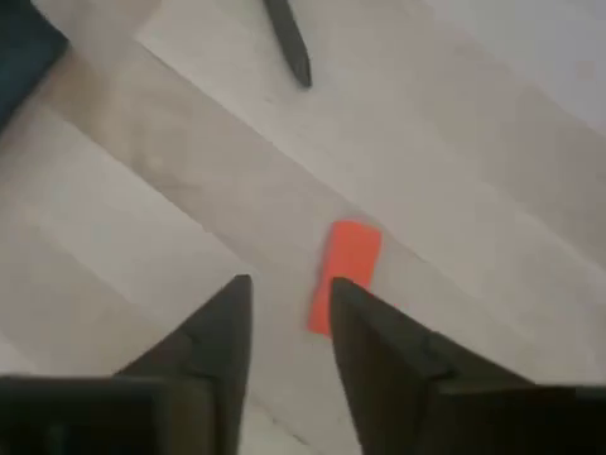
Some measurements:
Is the gripper to the left of the small orange block in the image?
yes
Approach-axis distance from fingertips to the small orange block, please.
around 7 centimetres
